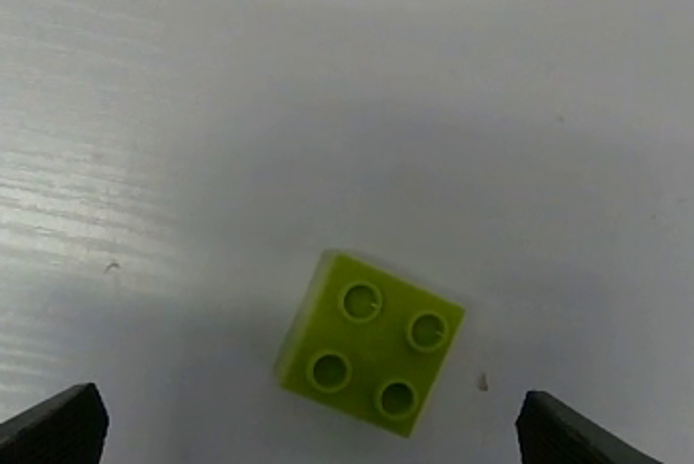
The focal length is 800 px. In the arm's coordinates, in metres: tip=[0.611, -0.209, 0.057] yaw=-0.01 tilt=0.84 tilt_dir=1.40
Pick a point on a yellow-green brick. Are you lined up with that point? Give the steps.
Yellow-green brick: pixel (373, 345)
Going straight down, the gripper lands at: (293, 382)
Gap right in the picture ≈ 0.018 m
Gap up in the picture ≈ 0.008 m
Picture right, in the arm's axes = (cos(yaw), sin(yaw)) = (cos(-0.01), sin(-0.01)) = (1.000, -0.010)
Picture up, in the arm's axes = (-sin(yaw), cos(yaw)) = (0.010, 1.000)
Move = gap right * picture right + gap up * picture up = 0.018 * (1.000, -0.010) + 0.008 * (0.010, 1.000) = (0.018, 0.008) m
Target = tip + move = (0.611, -0.209) + (0.018, 0.008) = (0.629, -0.201) m
Length of the move = sqrt(0.018^2 + 0.008^2) = 0.01970 m
Lined up (within 0.02 m)? 0.01970 < 0.02, so yes
